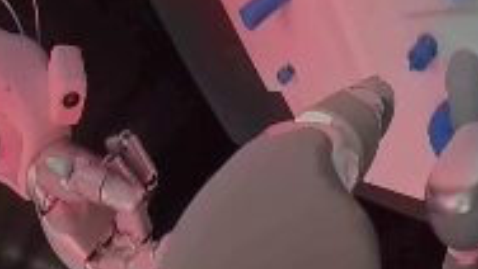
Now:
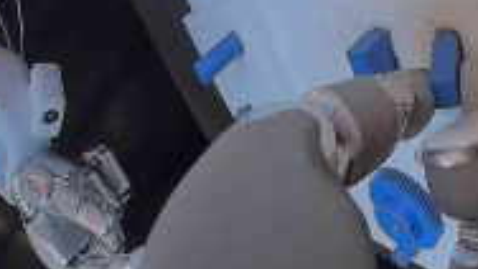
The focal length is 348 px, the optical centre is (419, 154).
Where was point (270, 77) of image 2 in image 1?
[319, 23]
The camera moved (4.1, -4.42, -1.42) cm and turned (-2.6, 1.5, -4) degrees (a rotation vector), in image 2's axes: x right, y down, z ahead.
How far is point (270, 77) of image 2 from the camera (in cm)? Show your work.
Match in image 1: (319, 23)
Lens distortion: too large to triangulate
Depth ≈ 25.5 cm
